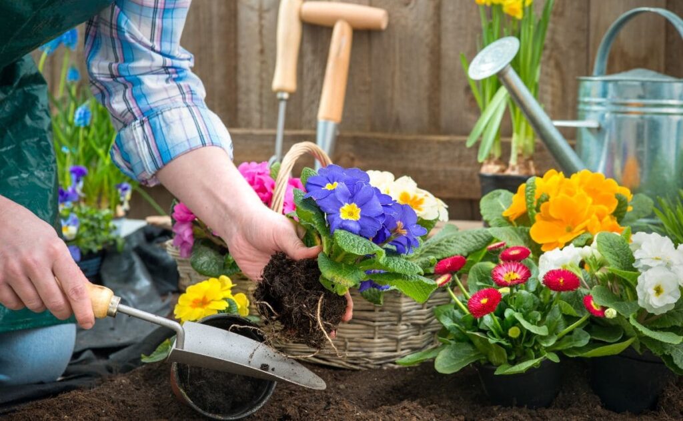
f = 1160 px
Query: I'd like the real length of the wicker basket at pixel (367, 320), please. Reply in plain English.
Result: It's about 1.1 feet long.
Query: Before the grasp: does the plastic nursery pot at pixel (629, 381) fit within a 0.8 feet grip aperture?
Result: Yes
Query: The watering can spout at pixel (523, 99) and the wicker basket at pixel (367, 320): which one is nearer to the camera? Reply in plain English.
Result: The nearer one is the wicker basket.
